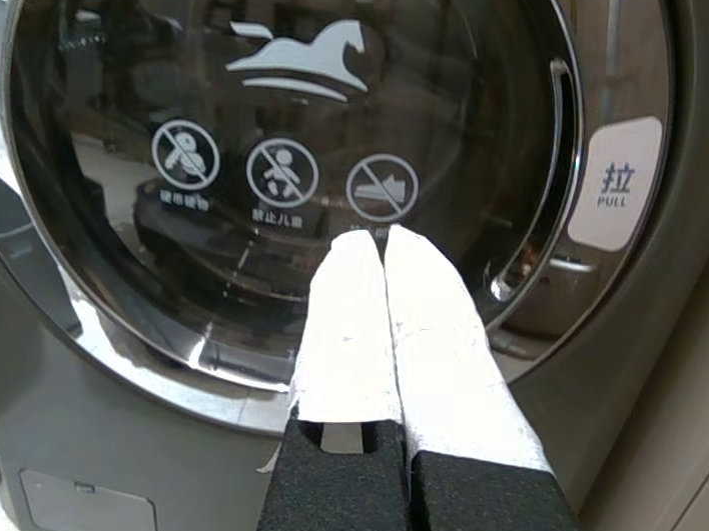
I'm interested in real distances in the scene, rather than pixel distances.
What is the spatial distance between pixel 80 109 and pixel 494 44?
0.30m

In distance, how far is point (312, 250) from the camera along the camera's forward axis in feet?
1.71

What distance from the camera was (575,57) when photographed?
1.407ft

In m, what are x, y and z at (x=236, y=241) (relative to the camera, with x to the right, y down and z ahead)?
(-0.095, -0.019, 0.522)

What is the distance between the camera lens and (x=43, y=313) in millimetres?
571

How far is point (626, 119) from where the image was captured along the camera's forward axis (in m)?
0.44

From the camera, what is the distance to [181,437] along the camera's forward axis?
25.52 inches

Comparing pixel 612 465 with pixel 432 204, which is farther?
pixel 612 465

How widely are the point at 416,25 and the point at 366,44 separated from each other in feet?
0.12

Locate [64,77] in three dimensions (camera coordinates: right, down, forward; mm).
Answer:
(-209, -136, 460)

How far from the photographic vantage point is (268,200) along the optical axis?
1.644ft

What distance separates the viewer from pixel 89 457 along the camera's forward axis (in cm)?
68.5

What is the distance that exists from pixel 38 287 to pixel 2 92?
0.568 ft

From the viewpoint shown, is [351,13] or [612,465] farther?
[612,465]

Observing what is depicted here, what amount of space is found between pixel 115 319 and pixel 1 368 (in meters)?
0.17

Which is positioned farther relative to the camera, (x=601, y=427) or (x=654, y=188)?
(x=601, y=427)

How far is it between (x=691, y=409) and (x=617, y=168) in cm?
26.7

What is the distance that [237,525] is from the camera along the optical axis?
2.356 feet

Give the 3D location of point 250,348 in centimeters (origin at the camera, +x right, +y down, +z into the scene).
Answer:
(-9.2, 7.3, 57.0)

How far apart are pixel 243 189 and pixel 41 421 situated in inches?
14.61

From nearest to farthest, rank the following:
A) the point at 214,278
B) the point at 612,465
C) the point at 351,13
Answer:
the point at 351,13, the point at 214,278, the point at 612,465

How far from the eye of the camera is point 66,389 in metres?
0.63

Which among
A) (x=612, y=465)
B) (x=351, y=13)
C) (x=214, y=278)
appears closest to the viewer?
(x=351, y=13)
